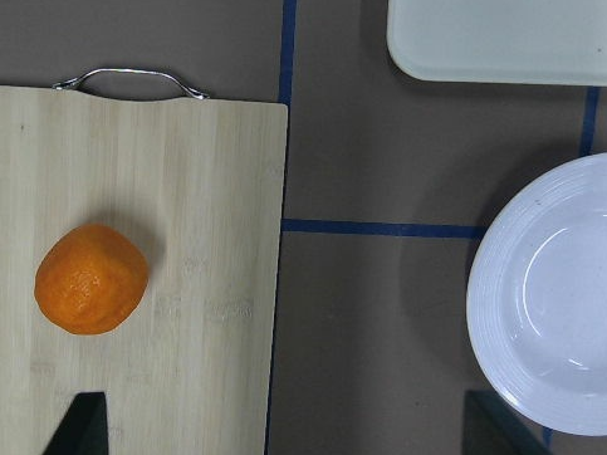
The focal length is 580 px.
1. Determine if the end effector, advanced 41 cm along its pointing direction, would still be short of the orange.
no
2. How far should the hand move laterally to line up with the orange? I need it in cm.
left by 11.0
